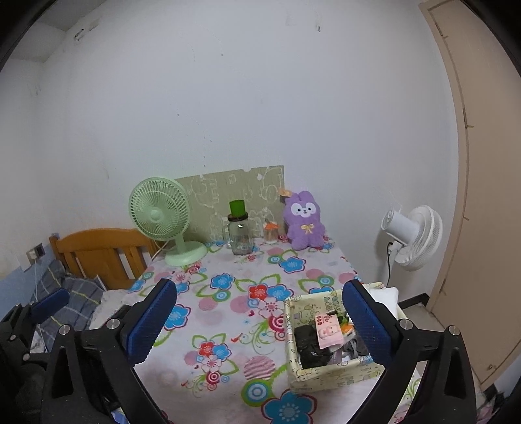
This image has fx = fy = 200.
Along the camera's left-right direction, which way would the green desk fan at (158, 204) have to move to get closer to the purple plush rabbit: left or right?
=> Right
If someone who confuses left with right were asked to point at the object on the left here, which would they point at, the green desk fan at (158, 204) or the white fan at (416, 233)?
=> The white fan
If the purple plush rabbit is nudged a bit to the left in the camera view, does the horizontal gap between it and the white fan at (416, 233) shrink?
=> No
